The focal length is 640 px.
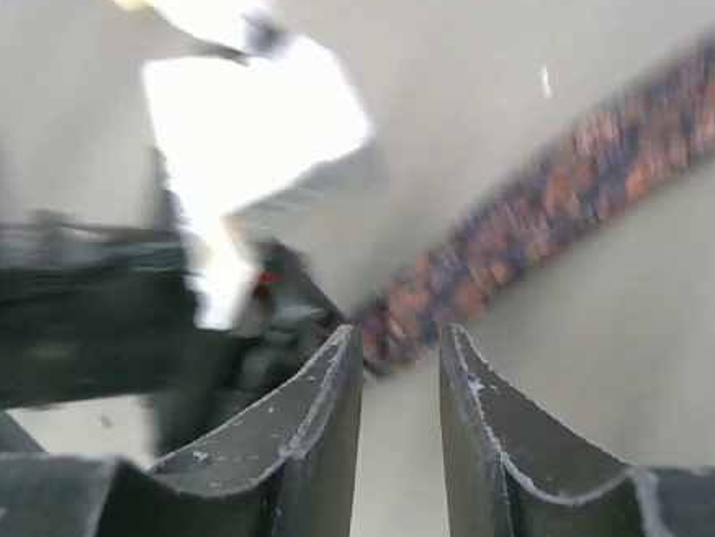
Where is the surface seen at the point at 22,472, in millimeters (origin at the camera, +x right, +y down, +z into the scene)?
(-18, 11, 36)

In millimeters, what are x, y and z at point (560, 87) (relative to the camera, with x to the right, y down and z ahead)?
(98, -87, 298)

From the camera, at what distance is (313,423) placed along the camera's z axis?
90 mm

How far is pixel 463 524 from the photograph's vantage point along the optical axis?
0.091m

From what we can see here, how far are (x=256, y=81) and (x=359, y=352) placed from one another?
0.237 ft

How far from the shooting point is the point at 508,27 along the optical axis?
0.324 meters

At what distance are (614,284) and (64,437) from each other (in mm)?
320

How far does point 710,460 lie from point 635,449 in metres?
0.026

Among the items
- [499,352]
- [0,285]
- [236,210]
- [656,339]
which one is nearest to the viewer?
[236,210]

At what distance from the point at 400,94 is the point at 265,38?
0.640 ft

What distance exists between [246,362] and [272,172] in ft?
0.257

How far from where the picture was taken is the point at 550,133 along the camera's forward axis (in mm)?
293

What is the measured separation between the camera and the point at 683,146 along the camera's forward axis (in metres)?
0.254

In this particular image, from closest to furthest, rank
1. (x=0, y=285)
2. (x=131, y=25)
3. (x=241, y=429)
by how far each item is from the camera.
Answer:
(x=241, y=429) < (x=0, y=285) < (x=131, y=25)

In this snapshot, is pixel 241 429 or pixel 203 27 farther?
pixel 203 27

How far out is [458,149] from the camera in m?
0.318

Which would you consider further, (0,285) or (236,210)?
(0,285)

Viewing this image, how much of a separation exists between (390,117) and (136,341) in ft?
0.655

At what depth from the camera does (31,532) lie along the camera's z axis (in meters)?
0.034

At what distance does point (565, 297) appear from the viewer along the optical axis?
268 millimetres

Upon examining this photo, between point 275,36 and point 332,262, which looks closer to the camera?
point 275,36

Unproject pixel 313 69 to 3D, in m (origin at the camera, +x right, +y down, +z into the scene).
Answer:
(-0.011, -0.049, 0.159)

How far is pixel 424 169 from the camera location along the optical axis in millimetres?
325
